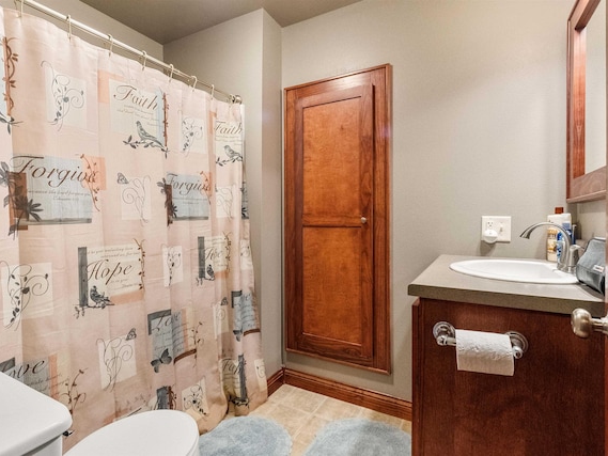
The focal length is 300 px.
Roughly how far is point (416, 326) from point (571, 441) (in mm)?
461

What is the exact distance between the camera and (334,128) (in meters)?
1.83

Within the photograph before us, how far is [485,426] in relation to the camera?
2.77 feet

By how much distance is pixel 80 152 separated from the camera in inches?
47.0

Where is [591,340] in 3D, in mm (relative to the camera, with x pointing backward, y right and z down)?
(-738, 736, 287)

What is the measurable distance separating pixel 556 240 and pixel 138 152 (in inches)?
74.9

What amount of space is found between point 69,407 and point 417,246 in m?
1.67

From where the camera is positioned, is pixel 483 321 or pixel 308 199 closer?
pixel 483 321

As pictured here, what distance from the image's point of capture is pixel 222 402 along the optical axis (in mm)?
1713

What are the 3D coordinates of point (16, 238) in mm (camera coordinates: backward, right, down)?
(-1016, -918, 34)

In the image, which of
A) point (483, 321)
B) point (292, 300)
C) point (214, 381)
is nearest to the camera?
point (483, 321)

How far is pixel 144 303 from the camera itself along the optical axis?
141cm

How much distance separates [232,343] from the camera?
1802 millimetres

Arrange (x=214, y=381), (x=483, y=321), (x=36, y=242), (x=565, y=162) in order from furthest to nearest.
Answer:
(x=214, y=381) > (x=565, y=162) > (x=36, y=242) > (x=483, y=321)

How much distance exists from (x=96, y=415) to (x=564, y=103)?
2.40m

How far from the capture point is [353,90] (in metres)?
1.78

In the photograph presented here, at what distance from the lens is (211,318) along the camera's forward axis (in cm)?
170

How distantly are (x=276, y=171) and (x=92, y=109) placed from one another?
102cm

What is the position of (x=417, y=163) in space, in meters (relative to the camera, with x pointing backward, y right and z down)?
(-1.65, 0.63, -0.36)

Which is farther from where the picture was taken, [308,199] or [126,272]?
[308,199]

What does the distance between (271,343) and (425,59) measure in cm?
193

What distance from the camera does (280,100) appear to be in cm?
205

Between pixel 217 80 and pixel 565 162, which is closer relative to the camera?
pixel 565 162
